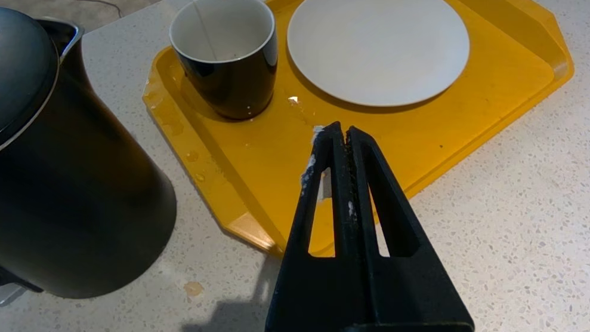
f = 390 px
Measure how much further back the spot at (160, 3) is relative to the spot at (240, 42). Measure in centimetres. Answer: 12.1 cm
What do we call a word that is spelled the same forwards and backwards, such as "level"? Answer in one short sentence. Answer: Such a word is called a palindrome.
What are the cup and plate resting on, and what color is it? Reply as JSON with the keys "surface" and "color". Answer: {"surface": "tray", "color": "yellow"}
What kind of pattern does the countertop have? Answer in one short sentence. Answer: The countertop is pale with small specks scattered all over it.
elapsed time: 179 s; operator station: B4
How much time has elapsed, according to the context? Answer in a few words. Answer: 179 seconds
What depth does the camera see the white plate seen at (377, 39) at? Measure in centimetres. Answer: 44.4 cm
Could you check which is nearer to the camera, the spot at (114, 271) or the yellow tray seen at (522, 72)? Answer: the spot at (114, 271)
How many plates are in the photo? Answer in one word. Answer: One
